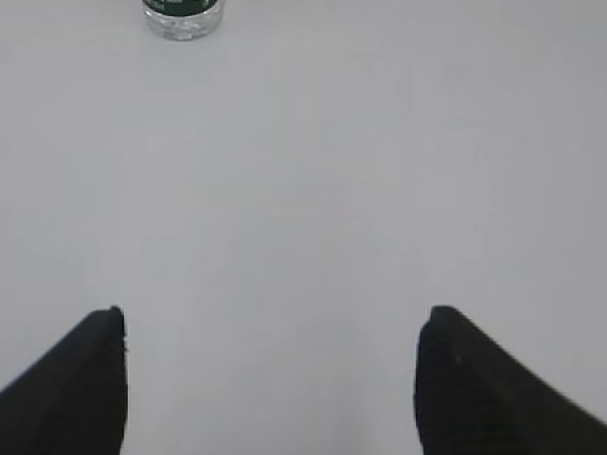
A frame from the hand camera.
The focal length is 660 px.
Estimate, in the real 3D scene, the distance from the surface at (224, 277) to the surface at (551, 291).
approximately 191mm
How far is the surface at (385, 370) away from the surface at (276, 67)?
approximately 237mm
How far into the scene is the surface at (244, 142), counting from the camera?
approximately 440mm
Tell me the distance from the viewpoint to the surface at (401, 32).
approximately 515mm
How far does the surface at (256, 252) lie from the point of view of this shot?
approximately 394mm
